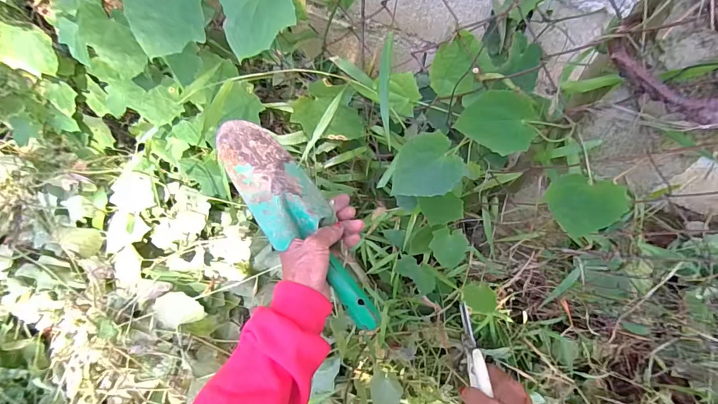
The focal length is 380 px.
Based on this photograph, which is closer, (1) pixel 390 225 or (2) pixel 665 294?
(1) pixel 390 225

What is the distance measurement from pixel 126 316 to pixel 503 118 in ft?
2.575

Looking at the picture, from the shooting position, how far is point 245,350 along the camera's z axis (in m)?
0.311

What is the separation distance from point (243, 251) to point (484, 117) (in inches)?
25.53

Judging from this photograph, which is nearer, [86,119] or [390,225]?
[390,225]

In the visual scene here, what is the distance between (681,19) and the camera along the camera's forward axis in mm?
248

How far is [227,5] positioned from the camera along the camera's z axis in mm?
349

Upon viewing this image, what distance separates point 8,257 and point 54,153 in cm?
30.9

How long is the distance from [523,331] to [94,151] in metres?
1.122

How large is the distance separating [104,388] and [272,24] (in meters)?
0.840

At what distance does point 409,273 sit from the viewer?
590 millimetres

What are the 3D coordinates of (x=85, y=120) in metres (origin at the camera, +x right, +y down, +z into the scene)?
(-0.659, -0.196, 0.917)

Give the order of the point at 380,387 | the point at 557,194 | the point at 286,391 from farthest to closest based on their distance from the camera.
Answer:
1. the point at 380,387
2. the point at 557,194
3. the point at 286,391

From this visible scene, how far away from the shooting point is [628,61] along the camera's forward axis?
11.08 inches

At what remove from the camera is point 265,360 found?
0.304 meters

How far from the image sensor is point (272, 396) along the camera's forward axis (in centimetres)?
29.0

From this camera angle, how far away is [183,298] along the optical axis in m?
0.715

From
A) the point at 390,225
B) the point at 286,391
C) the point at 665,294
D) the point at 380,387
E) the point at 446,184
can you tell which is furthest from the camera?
the point at 665,294

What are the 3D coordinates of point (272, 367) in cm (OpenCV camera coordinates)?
(-6.8, 13.1, 30.2)

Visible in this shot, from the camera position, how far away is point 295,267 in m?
0.350

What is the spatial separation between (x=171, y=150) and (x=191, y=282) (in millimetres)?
263

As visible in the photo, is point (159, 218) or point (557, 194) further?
point (159, 218)

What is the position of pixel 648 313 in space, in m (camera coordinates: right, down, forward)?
(0.632, 0.243, 0.832)
